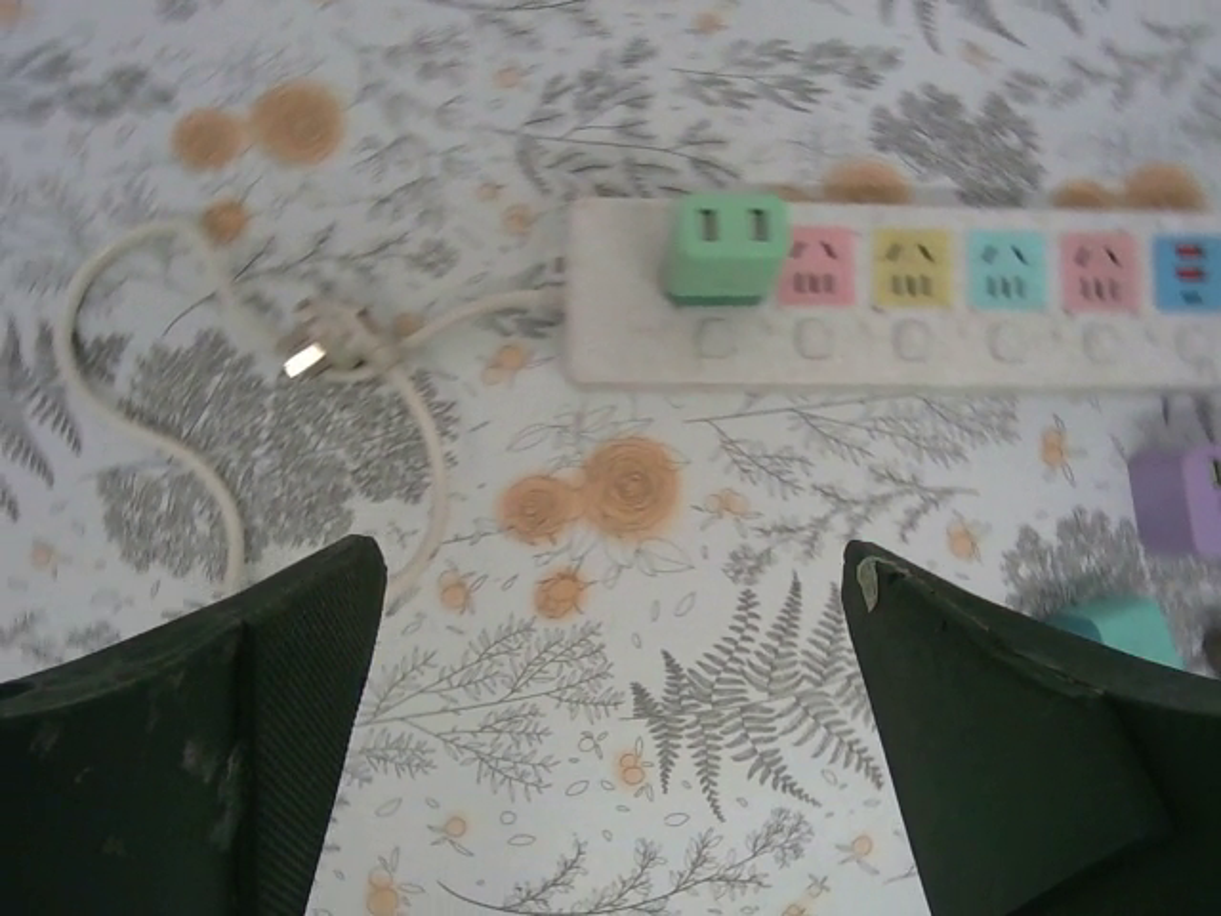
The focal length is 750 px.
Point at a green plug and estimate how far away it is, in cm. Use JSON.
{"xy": [727, 252], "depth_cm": 26.1}
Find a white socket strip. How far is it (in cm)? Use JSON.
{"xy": [1099, 334], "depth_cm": 31.7}
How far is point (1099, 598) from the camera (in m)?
0.34
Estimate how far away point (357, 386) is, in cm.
32.8
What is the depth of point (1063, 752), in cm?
7.4
